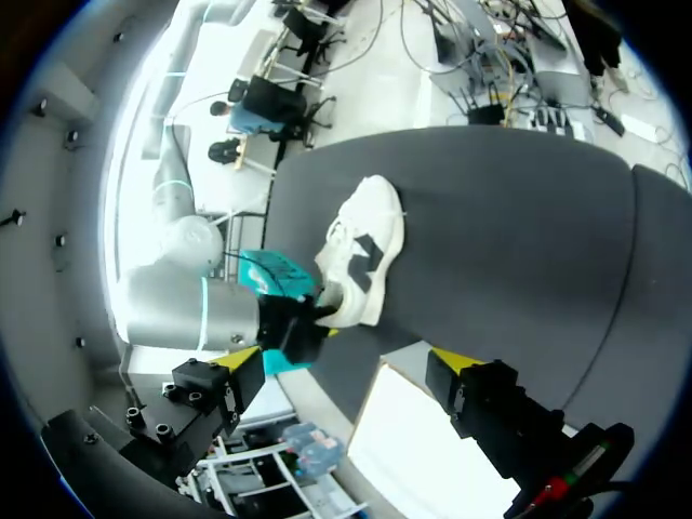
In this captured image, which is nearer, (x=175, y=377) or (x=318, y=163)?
(x=175, y=377)

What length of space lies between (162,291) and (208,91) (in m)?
3.558

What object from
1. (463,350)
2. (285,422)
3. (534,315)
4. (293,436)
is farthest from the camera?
(285,422)

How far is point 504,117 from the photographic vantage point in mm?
673

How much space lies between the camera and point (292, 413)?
102.56 inches

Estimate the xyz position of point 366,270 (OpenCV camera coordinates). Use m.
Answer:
(0.033, 0.009, 0.383)

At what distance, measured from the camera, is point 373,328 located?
1.502ft

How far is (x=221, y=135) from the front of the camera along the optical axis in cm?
243.8

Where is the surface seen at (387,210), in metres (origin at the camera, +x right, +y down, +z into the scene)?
(0.070, -0.093, 0.374)

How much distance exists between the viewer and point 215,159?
95.17 inches

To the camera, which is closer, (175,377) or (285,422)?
(175,377)

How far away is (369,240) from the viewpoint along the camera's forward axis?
38.0cm

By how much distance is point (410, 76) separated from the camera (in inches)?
46.95

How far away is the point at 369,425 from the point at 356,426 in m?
0.042

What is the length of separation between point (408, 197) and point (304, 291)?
0.350 metres

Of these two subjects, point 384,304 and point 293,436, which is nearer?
point 384,304

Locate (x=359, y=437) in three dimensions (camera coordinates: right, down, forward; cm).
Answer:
(2.4, 31.7, 33.4)

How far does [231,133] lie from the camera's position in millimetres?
2331

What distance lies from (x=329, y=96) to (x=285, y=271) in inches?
94.23

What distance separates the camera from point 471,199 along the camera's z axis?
0.291 m

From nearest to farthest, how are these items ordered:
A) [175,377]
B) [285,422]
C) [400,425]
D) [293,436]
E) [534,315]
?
1. [175,377]
2. [534,315]
3. [400,425]
4. [293,436]
5. [285,422]

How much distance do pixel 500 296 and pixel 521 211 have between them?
0.391 feet

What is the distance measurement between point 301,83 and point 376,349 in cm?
388.6
